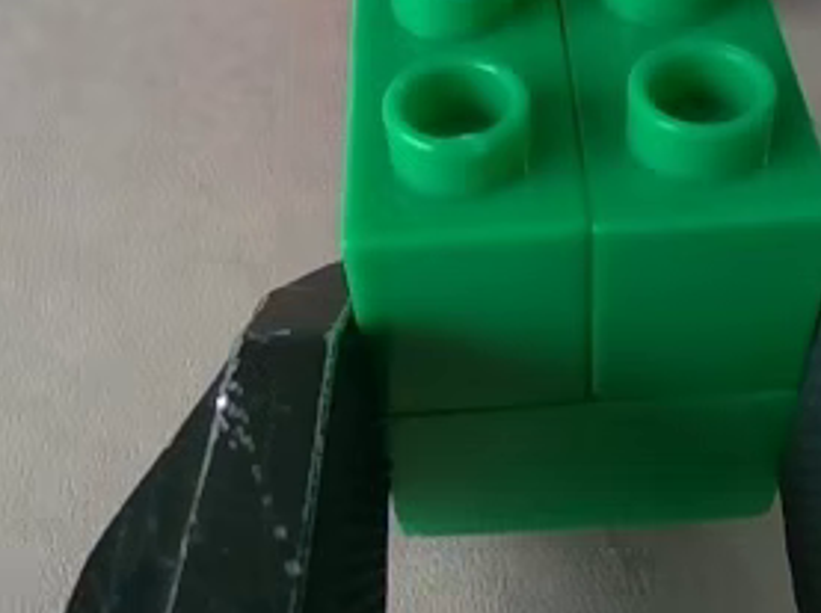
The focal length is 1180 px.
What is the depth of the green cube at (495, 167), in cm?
8.2
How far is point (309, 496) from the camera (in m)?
0.066
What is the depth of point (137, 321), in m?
0.122
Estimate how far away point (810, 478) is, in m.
0.088
